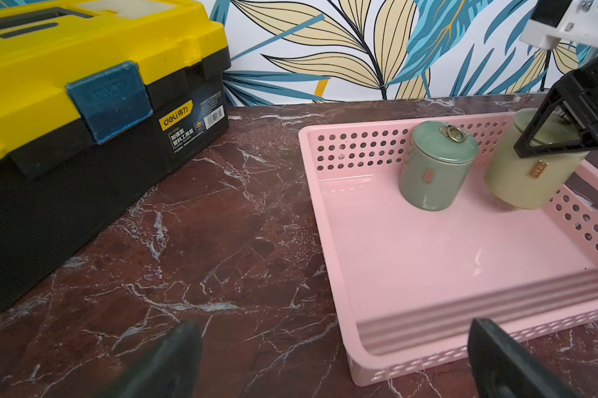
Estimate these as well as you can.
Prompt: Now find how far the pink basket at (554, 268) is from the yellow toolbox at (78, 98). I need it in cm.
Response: About 51.5 centimeters.

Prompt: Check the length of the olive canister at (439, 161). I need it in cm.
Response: About 10.7 centimeters.

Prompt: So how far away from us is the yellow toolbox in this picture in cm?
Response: About 24.7 centimeters.

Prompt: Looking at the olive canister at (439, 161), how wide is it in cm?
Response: About 7.3 centimeters.

